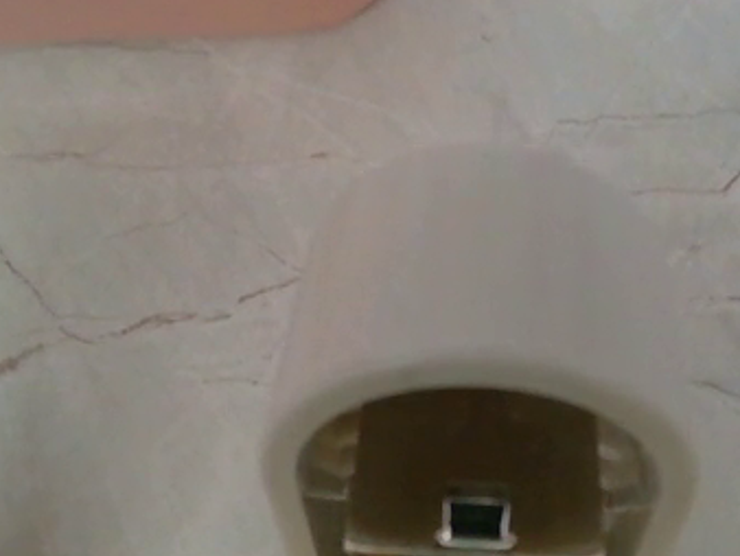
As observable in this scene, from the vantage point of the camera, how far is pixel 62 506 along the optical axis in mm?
123

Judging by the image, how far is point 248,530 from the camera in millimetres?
119

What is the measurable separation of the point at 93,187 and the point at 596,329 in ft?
0.318

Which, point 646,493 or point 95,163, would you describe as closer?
point 646,493

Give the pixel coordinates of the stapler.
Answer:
(476,331)

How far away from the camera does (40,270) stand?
0.425 ft

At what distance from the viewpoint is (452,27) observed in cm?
12.6

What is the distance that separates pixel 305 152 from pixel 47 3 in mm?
38

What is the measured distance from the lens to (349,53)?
5.01 inches

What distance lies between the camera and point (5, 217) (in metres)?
0.132

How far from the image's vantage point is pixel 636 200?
4.63 inches

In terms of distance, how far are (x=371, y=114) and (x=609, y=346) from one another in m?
0.081

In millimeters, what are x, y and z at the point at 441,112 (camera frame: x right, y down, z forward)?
(10, -23, 124)

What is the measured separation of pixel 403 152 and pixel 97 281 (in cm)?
4.8

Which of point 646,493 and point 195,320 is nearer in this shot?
point 646,493

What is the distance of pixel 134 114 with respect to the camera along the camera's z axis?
13.1 cm

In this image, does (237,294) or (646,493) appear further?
(237,294)

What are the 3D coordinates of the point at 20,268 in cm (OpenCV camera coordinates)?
(-5.1, -0.1, 13.0)
